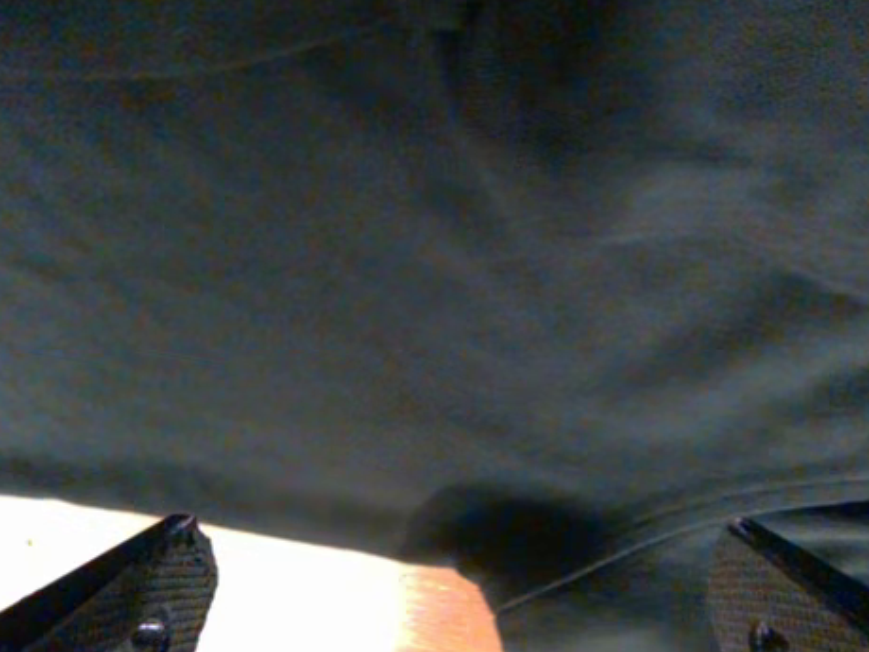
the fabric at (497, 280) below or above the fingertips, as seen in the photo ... above
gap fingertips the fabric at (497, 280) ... 8.2 cm
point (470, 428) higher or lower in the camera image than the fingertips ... higher
